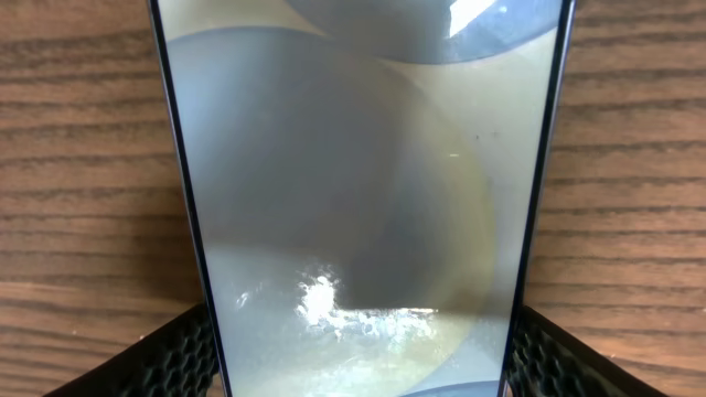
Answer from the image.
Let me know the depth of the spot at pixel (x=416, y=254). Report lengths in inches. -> Maybe 3 in.
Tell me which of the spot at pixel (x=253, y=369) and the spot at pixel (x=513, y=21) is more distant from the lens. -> Farther: the spot at pixel (x=253, y=369)
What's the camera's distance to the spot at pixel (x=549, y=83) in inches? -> 3 in or so.
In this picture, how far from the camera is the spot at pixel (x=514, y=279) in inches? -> I'd say 3 in.
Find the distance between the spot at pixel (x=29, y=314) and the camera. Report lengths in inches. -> Its depth is about 4 in.
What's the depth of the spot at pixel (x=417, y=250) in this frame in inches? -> It's about 3 in away.
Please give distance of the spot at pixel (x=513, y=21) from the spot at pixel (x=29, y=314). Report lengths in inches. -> Just about 6 in.
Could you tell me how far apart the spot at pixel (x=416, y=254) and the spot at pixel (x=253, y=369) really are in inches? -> ~2 in
